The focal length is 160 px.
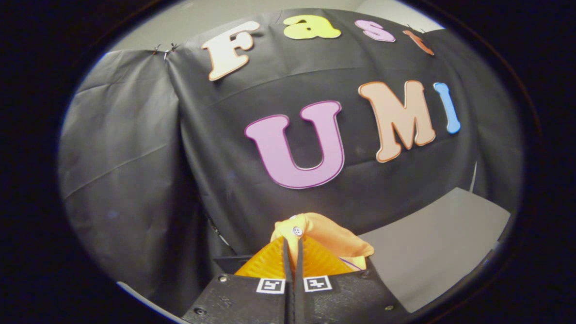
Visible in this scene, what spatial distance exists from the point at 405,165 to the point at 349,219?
32.4cm

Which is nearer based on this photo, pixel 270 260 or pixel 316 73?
pixel 270 260

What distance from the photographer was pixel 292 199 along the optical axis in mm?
551

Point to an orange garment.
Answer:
(327, 236)

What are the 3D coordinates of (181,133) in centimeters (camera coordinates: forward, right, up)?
(43.5, -35.3, 11.5)

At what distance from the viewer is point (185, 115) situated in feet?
1.46

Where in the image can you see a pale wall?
(252, 2)

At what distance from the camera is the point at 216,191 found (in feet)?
1.59

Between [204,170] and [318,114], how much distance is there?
16.25 inches

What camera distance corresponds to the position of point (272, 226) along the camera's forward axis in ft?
1.85

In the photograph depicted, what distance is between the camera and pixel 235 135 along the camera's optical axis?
1.635 ft

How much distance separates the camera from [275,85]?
44.1cm

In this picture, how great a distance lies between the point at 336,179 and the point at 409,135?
0.33m

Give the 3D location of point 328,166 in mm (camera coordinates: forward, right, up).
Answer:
(506, 133, -16)

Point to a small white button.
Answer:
(298,230)

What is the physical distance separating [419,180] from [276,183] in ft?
1.92

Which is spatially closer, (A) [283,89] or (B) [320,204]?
(A) [283,89]

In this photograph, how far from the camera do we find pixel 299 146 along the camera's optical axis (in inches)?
19.59

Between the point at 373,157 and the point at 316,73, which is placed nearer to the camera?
the point at 316,73

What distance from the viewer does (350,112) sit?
44.4cm

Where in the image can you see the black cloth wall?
(136, 159)
